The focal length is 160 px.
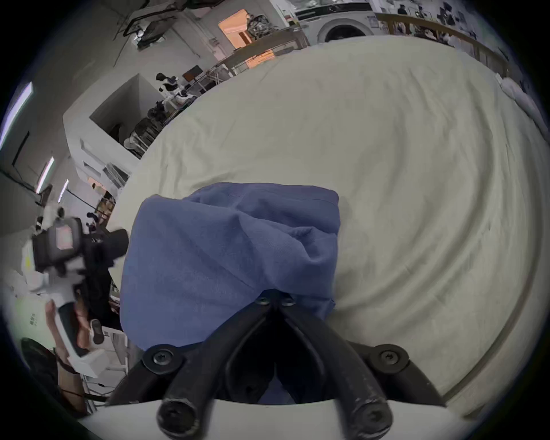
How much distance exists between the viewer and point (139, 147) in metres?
2.872

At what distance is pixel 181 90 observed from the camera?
98.13 inches

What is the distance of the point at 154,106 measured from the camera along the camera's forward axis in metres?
3.223
